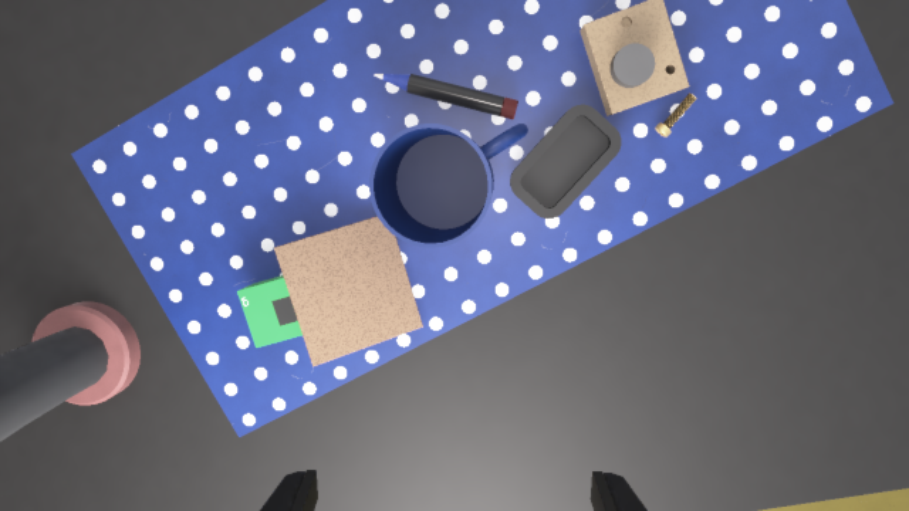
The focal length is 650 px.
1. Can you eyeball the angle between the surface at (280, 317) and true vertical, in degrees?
90
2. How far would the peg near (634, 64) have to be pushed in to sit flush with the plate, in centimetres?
1.6
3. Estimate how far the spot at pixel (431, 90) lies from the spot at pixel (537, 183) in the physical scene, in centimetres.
11.4
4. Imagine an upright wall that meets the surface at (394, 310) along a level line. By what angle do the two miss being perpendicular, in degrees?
23
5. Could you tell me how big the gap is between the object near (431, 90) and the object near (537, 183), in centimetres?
2.8
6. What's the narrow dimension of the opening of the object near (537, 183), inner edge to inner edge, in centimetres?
3.5
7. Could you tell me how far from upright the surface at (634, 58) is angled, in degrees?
90
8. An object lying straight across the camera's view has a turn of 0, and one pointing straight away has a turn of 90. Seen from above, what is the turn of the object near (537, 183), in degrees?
48
